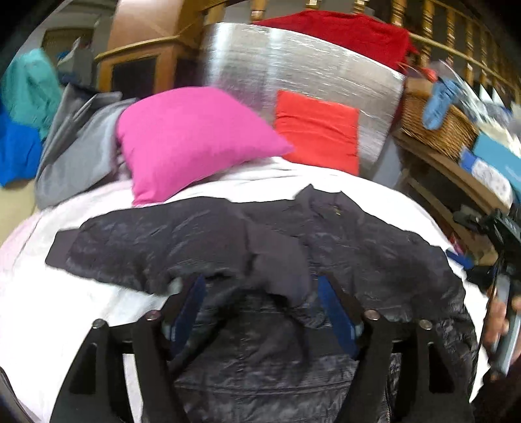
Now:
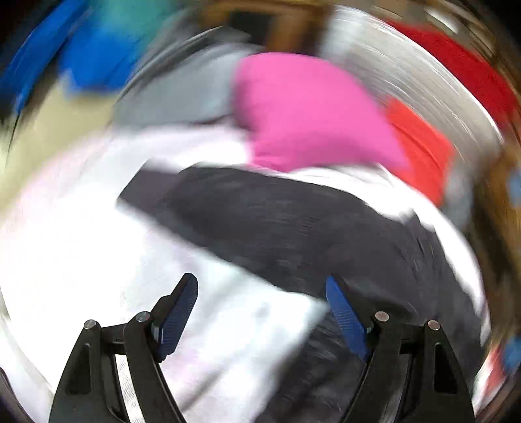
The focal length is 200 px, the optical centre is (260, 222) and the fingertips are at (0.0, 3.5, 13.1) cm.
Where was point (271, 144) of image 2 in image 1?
[145, 181]
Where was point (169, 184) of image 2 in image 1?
[72, 240]
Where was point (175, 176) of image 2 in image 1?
[76, 232]
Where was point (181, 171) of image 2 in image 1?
[80, 226]
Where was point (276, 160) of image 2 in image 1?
[152, 194]
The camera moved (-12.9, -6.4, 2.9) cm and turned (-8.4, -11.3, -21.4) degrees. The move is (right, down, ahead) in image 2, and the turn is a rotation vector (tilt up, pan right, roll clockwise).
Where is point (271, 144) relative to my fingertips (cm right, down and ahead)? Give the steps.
In image 1: (145, 181)
Lens distortion: too large to triangulate
Estimated depth ≈ 32.7 cm
Right of the camera ≈ 1.9 cm
Down from the camera ≈ -13.5 cm
From the fingertips = (right, down, depth) - fingertips = (1.9, -13.5, 32.7) - (0.0, 3.5, 13.1) = (1.9, -17.0, 19.6) cm
If I closed now, would that point be between the fingertips? no
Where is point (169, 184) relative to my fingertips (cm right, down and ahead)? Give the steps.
In image 1: (72, 240)
Lens distortion: too large to triangulate
Estimated depth ≈ 25.1 cm
Right of the camera ≈ -12.5 cm
Down from the camera ≈ -5.3 cm
From the fingertips = (right, down, depth) - fingertips = (-12.5, -5.3, 25.1) - (0.0, 3.5, 13.1) = (-12.5, -8.8, 12.0) cm
If I closed now, would that point be between the fingertips? no
